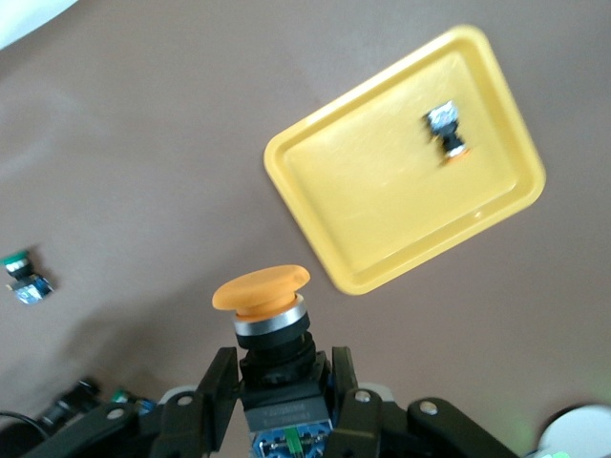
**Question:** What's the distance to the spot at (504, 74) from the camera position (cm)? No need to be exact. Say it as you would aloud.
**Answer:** fifty centimetres

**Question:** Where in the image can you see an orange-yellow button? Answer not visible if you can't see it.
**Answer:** (263, 289)

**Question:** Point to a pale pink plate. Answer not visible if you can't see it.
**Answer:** not visible

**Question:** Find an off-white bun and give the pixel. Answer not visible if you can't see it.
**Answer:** not visible

